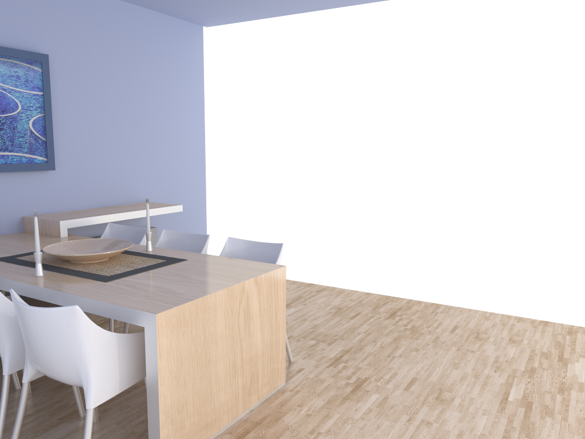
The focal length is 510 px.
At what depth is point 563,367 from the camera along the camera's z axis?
128 inches

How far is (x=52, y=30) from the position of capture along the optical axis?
405 centimetres

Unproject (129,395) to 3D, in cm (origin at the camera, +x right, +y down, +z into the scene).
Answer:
(-92, 99, 285)

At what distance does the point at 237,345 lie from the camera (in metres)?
2.54

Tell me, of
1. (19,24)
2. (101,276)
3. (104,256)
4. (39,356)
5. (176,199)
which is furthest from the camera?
(176,199)

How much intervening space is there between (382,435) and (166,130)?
12.4 feet

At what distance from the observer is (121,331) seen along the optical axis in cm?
384

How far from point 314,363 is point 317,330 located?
24.2 inches

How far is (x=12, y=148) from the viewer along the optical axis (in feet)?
12.4

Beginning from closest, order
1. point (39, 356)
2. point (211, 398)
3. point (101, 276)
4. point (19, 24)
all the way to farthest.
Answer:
point (39, 356)
point (211, 398)
point (101, 276)
point (19, 24)

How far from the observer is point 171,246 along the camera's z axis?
12.1 feet

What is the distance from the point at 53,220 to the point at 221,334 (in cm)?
203

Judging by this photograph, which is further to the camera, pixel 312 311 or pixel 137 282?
pixel 312 311

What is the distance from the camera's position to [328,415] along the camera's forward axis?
265 centimetres

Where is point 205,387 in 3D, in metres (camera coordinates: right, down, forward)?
(-0.40, 0.78, 2.35)

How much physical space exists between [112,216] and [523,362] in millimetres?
3235

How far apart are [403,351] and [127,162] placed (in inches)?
120

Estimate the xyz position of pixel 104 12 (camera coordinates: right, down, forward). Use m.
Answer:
(-1.65, -1.82, 4.46)

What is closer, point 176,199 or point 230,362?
point 230,362

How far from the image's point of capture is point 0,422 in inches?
89.0

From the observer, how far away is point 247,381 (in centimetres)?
264

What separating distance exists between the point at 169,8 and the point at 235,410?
3869mm

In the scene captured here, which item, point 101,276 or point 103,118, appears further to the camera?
point 103,118
